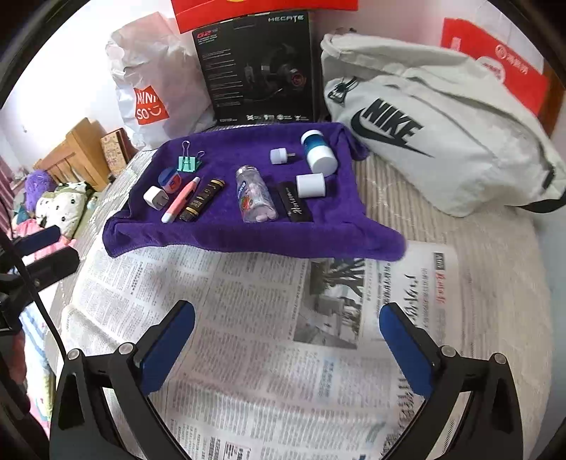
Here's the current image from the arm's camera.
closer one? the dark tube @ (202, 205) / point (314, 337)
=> Point (314, 337).
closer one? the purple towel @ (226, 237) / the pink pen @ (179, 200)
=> The purple towel.
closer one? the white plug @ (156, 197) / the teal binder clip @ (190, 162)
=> The white plug.
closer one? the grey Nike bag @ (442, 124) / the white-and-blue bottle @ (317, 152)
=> The grey Nike bag.
